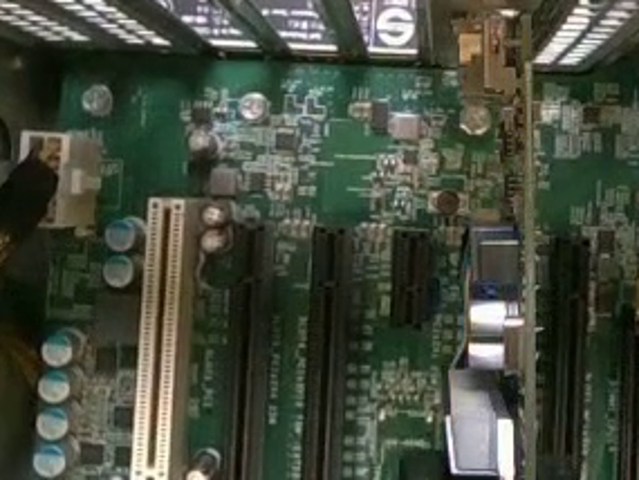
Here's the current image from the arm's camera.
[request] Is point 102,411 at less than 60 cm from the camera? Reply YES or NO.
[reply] YES
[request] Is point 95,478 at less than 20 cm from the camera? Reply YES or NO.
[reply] NO
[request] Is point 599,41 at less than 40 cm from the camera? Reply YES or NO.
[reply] YES
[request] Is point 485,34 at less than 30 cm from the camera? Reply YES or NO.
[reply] YES
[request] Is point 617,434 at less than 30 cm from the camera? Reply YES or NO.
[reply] YES
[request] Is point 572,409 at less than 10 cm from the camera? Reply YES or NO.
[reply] NO
